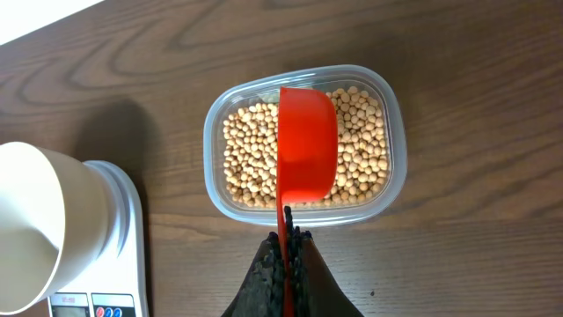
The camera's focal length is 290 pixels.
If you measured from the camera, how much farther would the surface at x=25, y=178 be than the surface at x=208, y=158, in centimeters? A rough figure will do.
9 cm

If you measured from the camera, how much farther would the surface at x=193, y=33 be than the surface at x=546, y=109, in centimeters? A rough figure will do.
13 cm

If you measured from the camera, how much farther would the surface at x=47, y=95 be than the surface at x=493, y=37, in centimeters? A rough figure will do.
19 cm

